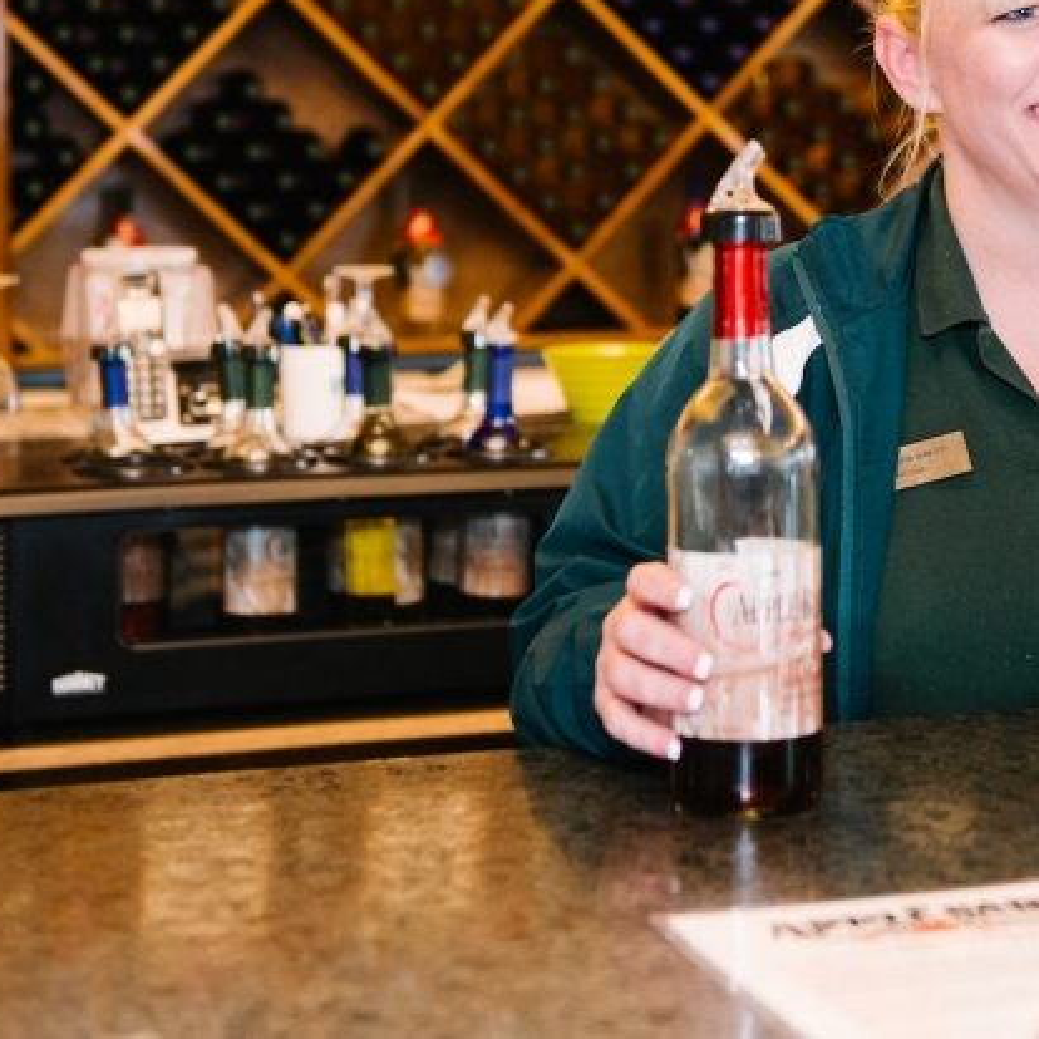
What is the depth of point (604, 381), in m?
4.574
